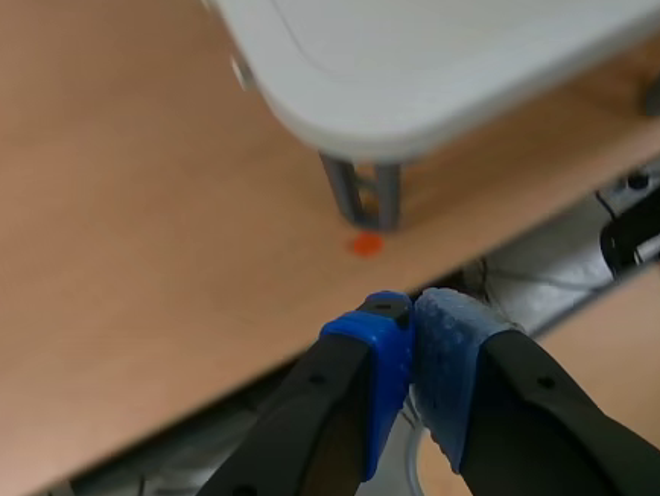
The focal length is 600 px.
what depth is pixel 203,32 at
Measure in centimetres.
54.2 centimetres

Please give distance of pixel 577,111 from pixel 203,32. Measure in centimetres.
32.4 centimetres

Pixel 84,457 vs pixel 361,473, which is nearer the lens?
pixel 361,473

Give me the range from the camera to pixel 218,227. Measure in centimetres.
50.2 centimetres

